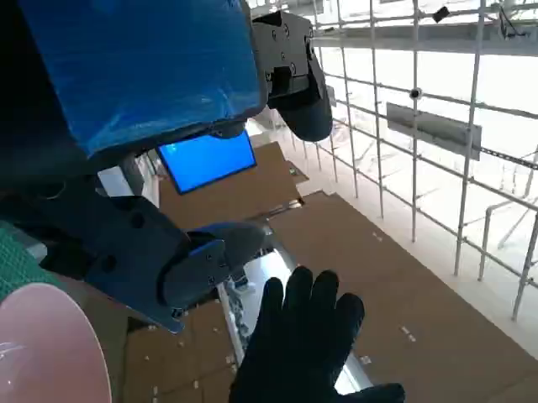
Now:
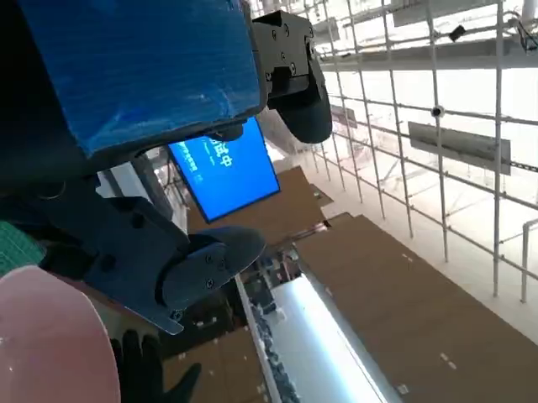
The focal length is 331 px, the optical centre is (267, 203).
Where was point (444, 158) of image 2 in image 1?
[418, 141]
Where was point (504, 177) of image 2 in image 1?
[473, 162]
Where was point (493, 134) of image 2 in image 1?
[466, 120]
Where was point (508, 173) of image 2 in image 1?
[478, 158]
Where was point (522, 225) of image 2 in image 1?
[485, 209]
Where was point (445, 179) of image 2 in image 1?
[418, 161]
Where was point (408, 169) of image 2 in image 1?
[384, 150]
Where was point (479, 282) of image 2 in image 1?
[442, 262]
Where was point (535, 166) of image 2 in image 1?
[502, 153]
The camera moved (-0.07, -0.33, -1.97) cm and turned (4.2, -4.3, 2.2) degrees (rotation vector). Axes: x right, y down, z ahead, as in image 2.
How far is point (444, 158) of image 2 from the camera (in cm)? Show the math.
In image 1: (418, 141)
Lens distortion: small
Without the rotation = (418, 141) rotated by (-4.2, 4.3, -2.2) degrees = (445, 158)
Shift in x = 445 − 444 = 1 px, too small to triangulate
Depth ≈ 331.3 cm
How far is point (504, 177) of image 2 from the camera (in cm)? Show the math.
In image 1: (473, 162)
Lens distortion: small
Without the rotation = (473, 162) rotated by (-4.2, 4.3, -2.2) degrees = (506, 176)
Shift in x = 506 − 504 = 2 px, too small to triangulate
Depth ≈ 275.5 cm
